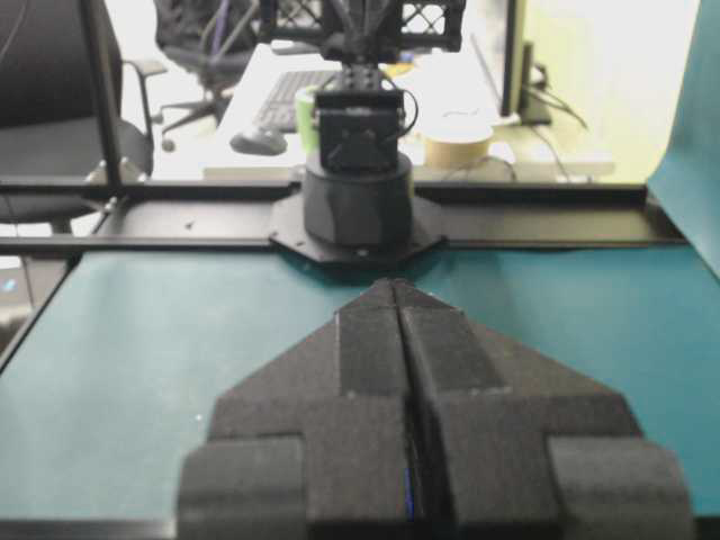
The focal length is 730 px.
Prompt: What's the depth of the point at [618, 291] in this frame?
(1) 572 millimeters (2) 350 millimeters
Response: (1)

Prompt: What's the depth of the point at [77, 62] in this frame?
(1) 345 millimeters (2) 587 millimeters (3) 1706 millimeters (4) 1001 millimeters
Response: (3)

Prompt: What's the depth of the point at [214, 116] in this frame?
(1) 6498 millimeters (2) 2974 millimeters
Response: (2)

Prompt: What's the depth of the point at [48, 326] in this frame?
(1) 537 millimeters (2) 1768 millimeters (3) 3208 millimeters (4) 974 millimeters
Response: (1)

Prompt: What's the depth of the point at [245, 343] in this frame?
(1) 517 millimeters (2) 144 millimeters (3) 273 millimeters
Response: (1)

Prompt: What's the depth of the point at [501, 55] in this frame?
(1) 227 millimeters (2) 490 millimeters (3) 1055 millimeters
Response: (3)

